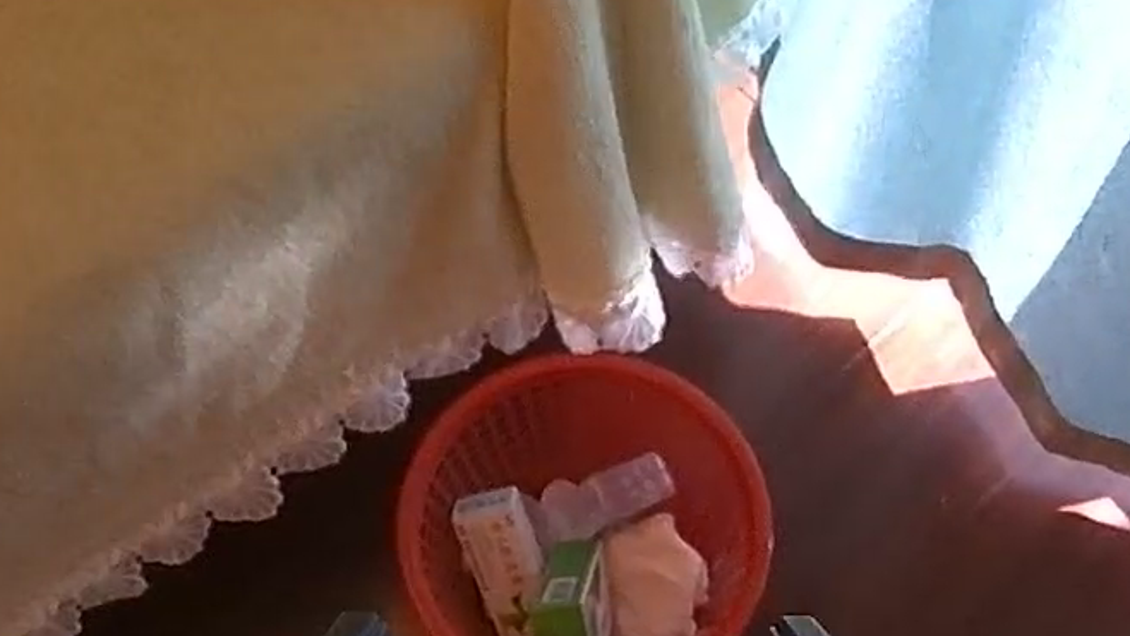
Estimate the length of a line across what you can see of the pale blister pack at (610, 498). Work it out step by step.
Actual span ≈ 8.3 cm
Edge pixels: (533, 524), (672, 478)
Apparent span = √((672 - 533)² + (524 - 478)²) = 146 px
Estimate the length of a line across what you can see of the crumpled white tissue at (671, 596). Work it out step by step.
Actual span ≈ 5.8 cm
Edge pixels: (605, 602), (708, 593)
Apparent span = √((708 - 605)² + (602 - 593)²) = 103 px
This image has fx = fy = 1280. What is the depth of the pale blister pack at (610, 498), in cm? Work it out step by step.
Distance = focal length × actual span / apparent span = 1280 × 8.3 / 146 = 72.8 cm
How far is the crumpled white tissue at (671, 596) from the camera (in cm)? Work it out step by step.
Distance = focal length × actual span / apparent span = 1280 × 5.8 / 103 = 72.1 cm
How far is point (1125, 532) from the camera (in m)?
0.817
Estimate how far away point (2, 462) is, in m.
0.572
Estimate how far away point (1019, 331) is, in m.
0.808
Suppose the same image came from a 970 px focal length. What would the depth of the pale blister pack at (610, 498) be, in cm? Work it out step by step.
Distance = focal length × actual span / apparent span = 970 × 8.3 / 146 = 55.1 cm
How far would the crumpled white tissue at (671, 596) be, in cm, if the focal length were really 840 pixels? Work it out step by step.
Distance = focal length × actual span / apparent span = 840 × 5.8 / 103 = 47.3 cm
